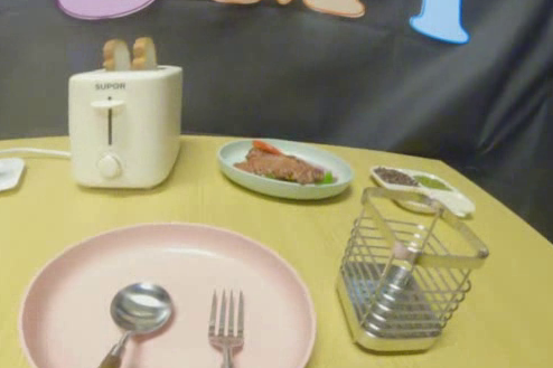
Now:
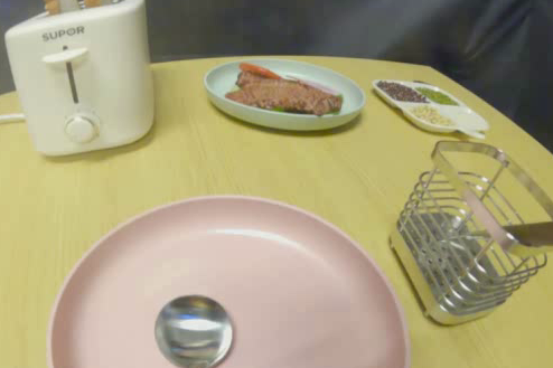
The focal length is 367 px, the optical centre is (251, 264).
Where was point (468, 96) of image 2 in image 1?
[466, 185]
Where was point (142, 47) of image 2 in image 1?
[173, 111]
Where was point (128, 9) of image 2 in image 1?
[164, 75]
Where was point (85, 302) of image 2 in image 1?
[68, 277]
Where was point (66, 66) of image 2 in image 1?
[108, 113]
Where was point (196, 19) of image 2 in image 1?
[229, 101]
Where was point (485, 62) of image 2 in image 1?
[498, 156]
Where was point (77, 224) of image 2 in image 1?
[85, 234]
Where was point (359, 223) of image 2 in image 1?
[315, 271]
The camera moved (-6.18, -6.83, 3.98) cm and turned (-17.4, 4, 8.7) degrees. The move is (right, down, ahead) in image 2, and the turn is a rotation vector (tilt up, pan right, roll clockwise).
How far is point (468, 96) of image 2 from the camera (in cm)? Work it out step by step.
Match in image 1: (466, 185)
Lens distortion: too large to triangulate
Estimated depth ≈ 57.3 cm
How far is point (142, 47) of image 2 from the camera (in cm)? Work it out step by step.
Match in image 1: (173, 111)
Lens distortion: too large to triangulate
Estimated depth ≈ 25.6 cm
